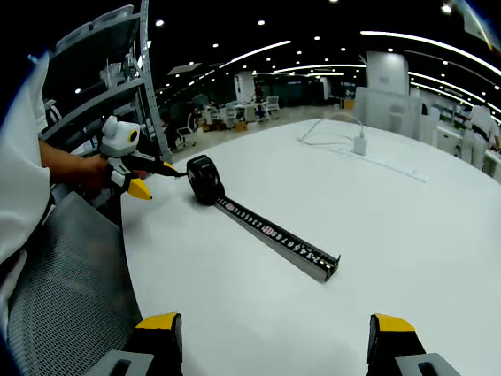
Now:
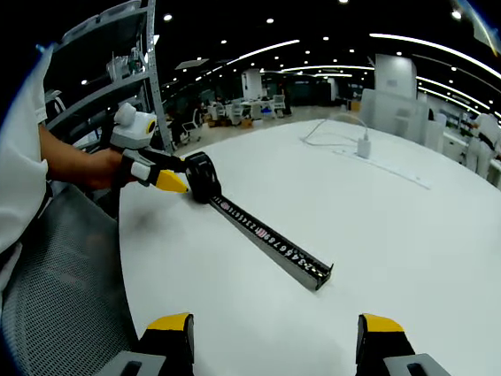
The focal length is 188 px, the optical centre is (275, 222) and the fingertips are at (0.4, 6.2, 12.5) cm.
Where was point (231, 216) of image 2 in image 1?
[236, 216]
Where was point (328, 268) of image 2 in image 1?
[335, 260]
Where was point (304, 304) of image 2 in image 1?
[311, 297]
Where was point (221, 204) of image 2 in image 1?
[226, 205]
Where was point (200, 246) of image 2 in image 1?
[207, 246]
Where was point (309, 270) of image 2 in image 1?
[317, 262]
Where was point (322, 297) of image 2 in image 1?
[330, 288]
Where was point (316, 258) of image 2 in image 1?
[323, 251]
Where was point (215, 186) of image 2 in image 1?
[218, 188]
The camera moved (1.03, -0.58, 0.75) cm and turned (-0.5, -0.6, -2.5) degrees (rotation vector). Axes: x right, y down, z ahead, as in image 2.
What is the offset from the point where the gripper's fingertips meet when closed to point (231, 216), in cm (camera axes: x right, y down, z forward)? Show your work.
Same point in image 1: (236, 216)
Lens distortion: small
Without the rotation = (236, 216) rotated by (0.5, 0.6, 2.5) degrees = (238, 213)
Disparity in x = 238 - 231 = 7 px, too small to triangulate
Estimated depth ~ 27.6 cm
Right of the camera ~ -6.6 cm
Down from the camera ~ -1.0 cm
From the fingertips = (right, down, depth) - fingertips = (-6.6, -1.0, 27.6) - (0.4, 6.2, 12.5) = (-7.0, -7.2, 15.1) cm
Between the fingers? no
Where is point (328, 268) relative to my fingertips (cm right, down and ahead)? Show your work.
Same point in image 1: (335, 260)
Lens distortion: small
Without the rotation = (335, 260) rotated by (0.5, 0.6, 2.5) degrees = (335, 261)
Disparity in x = 335 - 328 = 7 px, too small to triangulate
Estimated depth ~ 18.5 cm
Right of the camera ~ 5.4 cm
Down from the camera ~ 4.7 cm
From the fingertips = (right, down, depth) - fingertips = (5.4, 4.7, 18.5) - (0.4, 6.2, 12.5) = (5.0, -1.5, 6.0) cm
Between the fingers? no
